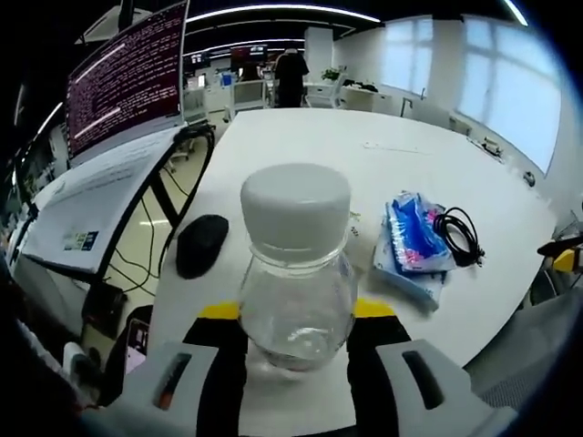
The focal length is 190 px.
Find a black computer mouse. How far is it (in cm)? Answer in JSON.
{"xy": [201, 238], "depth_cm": 23.2}
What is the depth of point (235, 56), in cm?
220.3
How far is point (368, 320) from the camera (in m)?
0.076
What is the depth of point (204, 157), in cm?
226.2
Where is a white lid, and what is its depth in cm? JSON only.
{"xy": [296, 204], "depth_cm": 5.3}
